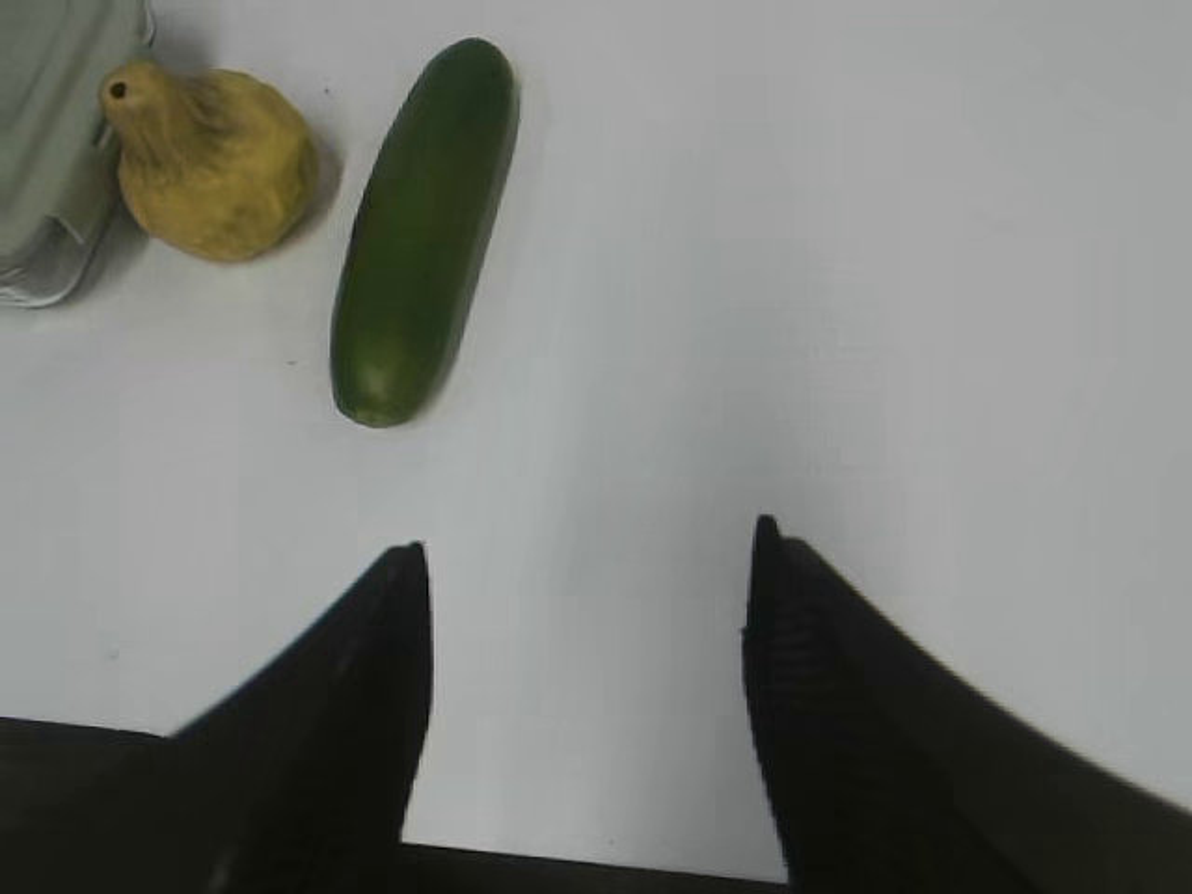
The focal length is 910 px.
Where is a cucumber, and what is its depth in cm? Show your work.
Pixel: (433, 194)
Edge pixels: (358, 215), (484, 249)
Apparent size = √((484 - 358)² + (249 - 215)²) = 131 px
True size ≈ 5.2 cm
Distance from the camera = focal length · true size / apparent size = 910 · 5.2 / 131 = 36.1 cm
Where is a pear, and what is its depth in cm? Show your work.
Pixel: (216, 153)
Edge pixels: (193, 253), (217, 69)
Apparent size = √((217 - 193)² + (253 - 69)²) = 186 px
True size ≈ 7.0 cm
Distance from the camera = focal length · true size / apparent size = 910 · 7.0 / 186 = 34.2 cm
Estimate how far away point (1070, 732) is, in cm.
32.9
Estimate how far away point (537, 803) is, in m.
0.32
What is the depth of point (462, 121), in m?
0.38
